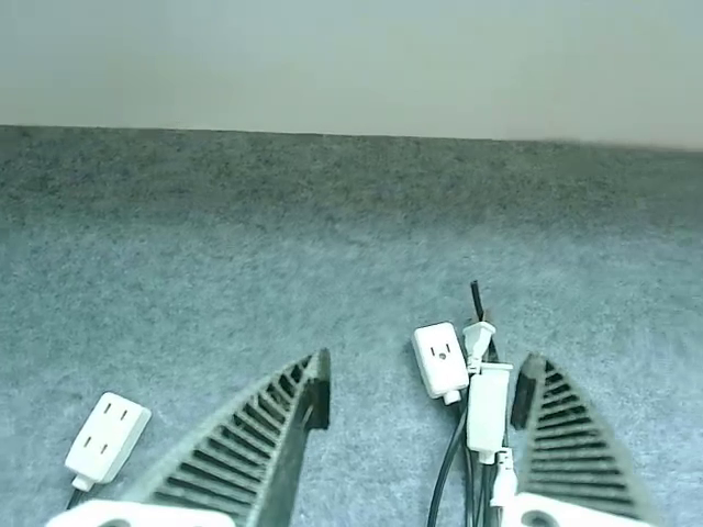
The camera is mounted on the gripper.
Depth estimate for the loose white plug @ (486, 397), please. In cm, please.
Somewhere near 33.1cm.

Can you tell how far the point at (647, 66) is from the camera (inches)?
It's about 16.4in away.

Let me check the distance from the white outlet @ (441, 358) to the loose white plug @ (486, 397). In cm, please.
Best guess: 4.1cm.

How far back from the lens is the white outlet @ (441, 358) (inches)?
Maybe 13.9in.

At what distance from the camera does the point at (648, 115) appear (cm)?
Looks like 46.4cm.

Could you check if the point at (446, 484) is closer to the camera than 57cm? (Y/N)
Y

